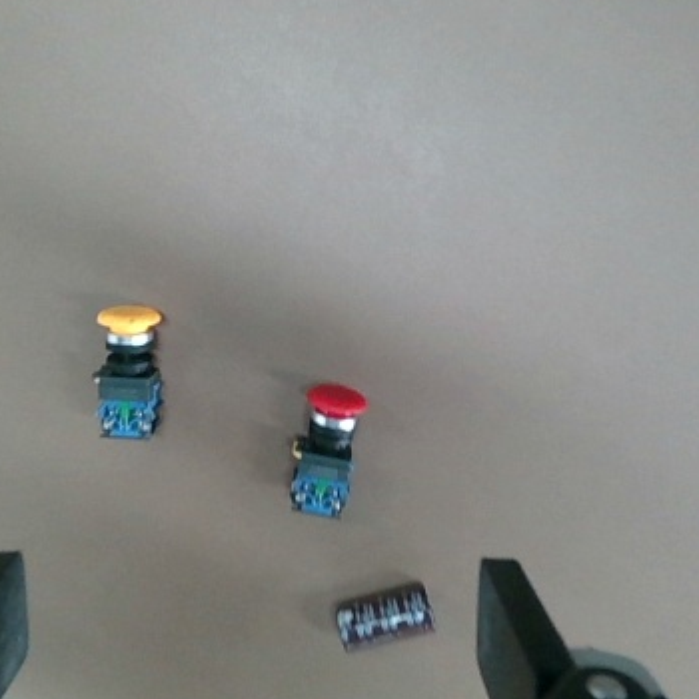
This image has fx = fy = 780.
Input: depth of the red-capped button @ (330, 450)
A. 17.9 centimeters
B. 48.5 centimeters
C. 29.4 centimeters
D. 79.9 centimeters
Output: B.
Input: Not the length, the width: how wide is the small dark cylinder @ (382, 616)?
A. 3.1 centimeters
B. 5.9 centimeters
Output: A.
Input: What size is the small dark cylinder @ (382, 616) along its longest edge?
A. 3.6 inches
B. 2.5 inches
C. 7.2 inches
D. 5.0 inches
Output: B.
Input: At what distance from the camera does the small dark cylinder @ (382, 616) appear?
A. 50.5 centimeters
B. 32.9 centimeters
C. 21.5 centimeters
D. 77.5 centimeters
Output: A.
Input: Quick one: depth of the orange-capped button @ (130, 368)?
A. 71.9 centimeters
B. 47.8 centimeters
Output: B.
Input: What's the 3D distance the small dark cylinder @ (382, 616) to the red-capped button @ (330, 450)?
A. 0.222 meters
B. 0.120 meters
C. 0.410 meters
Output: B.
